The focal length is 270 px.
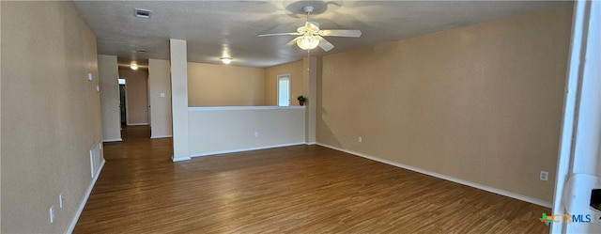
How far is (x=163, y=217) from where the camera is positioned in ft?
8.47

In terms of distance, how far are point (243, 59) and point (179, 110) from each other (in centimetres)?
273

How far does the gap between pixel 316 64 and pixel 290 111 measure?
1.29m

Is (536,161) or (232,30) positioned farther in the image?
(232,30)

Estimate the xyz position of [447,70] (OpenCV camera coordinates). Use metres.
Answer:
(2.08, -0.66, 3.79)

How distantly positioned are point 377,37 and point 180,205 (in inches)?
141

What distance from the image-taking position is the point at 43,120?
1870 millimetres

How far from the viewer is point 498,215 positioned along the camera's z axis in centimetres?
271

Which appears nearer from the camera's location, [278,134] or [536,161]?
[536,161]

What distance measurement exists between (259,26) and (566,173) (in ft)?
12.0

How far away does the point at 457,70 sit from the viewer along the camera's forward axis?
367cm

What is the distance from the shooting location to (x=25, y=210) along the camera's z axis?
1.56m

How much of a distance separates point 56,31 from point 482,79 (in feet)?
14.7

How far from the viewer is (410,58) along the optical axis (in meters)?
4.27

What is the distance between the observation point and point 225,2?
2.78m

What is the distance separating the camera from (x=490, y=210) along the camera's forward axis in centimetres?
281

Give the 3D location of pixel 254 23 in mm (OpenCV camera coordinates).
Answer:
(-598, -1234, 3527)

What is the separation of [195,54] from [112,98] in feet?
8.01

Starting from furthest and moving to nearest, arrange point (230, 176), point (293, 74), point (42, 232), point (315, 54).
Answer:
1. point (293, 74)
2. point (315, 54)
3. point (230, 176)
4. point (42, 232)

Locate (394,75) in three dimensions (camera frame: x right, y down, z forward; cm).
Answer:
(160, -70, 455)

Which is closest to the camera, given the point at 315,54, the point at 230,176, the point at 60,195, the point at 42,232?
the point at 42,232

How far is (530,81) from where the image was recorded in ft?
9.92

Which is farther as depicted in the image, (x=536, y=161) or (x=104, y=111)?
(x=104, y=111)
